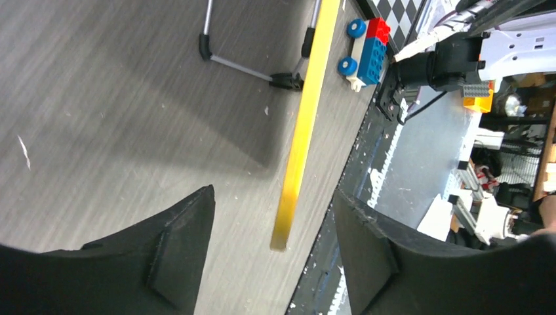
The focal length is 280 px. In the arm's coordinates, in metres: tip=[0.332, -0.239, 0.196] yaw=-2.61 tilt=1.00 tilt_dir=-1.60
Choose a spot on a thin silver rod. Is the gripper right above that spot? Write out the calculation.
Thin silver rod: pixel (215, 58)
Spot straight below the gripper: (162, 165)
Gap right in the image: about 0.056 m
Gap up in the image: about 0.115 m
Image right, in the arm's axes = (cos(yaw), sin(yaw)) = (cos(-2.61), sin(-2.61)) = (-0.862, -0.507)
Image up, in the arm's axes = (-sin(yaw), cos(yaw)) = (0.507, -0.862)
Move = gap right * image right + gap up * image up = 0.056 * (-0.862, -0.507) + 0.115 * (0.507, -0.862) = (0.010, -0.128) m
Goal = tip + move = (0.332, -0.239) + (0.010, -0.128) = (0.342, -0.367) m
Distance to move = sqrt(0.010^2 + (-0.128)^2) = 0.128 m
Lined up (within 0.02 m)? 0.128 >= 0.02, so no
